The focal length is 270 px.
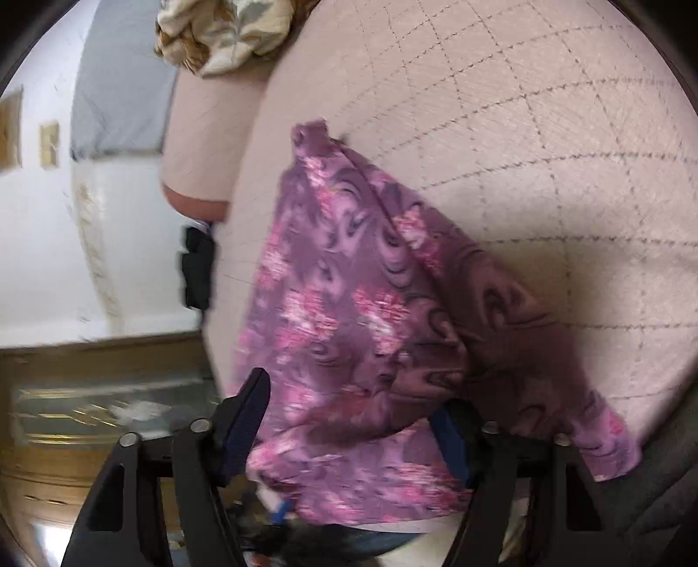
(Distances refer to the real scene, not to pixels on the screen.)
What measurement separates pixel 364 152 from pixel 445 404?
15.6 centimetres

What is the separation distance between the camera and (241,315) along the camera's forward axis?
478 millimetres

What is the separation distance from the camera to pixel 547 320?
0.07 m

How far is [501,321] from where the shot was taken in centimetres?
8.5

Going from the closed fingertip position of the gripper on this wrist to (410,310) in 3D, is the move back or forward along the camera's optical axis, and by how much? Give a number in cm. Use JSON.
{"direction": "back", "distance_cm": 2.3}

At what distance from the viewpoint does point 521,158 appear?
7.5 cm

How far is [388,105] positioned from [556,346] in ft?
0.52

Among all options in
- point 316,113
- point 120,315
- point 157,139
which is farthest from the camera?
point 120,315

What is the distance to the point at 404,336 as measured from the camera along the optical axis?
0.11 metres

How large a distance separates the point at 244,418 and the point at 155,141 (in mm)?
795

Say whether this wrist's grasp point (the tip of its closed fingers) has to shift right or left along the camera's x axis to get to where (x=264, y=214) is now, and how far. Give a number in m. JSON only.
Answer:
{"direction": "left", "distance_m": 0.117}

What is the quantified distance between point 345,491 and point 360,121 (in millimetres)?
284

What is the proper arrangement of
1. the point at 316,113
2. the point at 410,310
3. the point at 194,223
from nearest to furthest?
the point at 410,310 → the point at 316,113 → the point at 194,223

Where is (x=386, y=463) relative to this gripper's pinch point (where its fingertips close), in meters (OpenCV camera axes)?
(0.023, 0.059, 0.004)

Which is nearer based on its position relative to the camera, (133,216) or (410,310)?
(410,310)

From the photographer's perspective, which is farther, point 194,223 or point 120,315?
point 120,315

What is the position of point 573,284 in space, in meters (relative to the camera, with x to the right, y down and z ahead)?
(0.077, -0.005, 0.065)

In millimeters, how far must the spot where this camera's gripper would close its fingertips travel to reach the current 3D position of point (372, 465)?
72

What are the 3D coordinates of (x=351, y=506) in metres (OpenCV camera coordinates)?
(0.006, 0.171, 0.172)

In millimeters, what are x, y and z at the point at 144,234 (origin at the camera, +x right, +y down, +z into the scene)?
(-794, -260, 816)

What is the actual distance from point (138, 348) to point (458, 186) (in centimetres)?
152.9

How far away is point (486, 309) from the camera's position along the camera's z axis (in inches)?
3.51

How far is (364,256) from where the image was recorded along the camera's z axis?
0.429ft

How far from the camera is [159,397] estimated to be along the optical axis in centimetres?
100.1

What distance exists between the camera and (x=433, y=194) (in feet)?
0.38

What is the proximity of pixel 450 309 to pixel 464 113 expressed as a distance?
0.09 meters

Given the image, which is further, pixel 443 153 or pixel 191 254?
pixel 191 254
